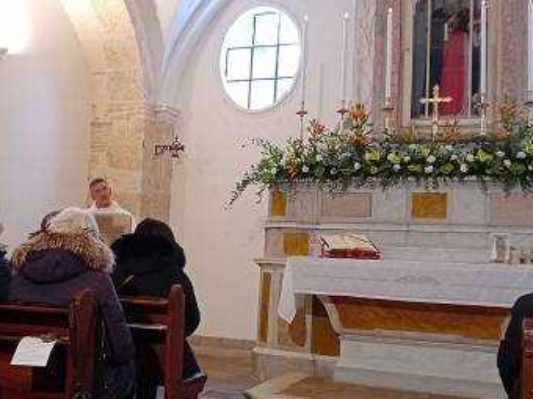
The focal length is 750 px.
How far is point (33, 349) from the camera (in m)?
2.90
